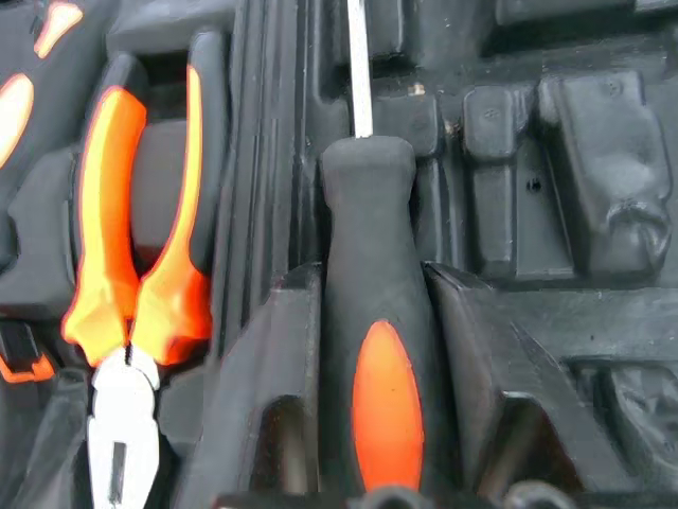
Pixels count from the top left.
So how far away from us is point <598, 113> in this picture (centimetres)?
10 centimetres
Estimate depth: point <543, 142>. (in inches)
4 inches
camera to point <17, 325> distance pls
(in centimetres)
12 centimetres
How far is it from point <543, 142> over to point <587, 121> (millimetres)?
10 millimetres
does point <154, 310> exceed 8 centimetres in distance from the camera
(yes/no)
Yes
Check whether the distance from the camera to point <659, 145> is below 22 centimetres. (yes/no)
Yes
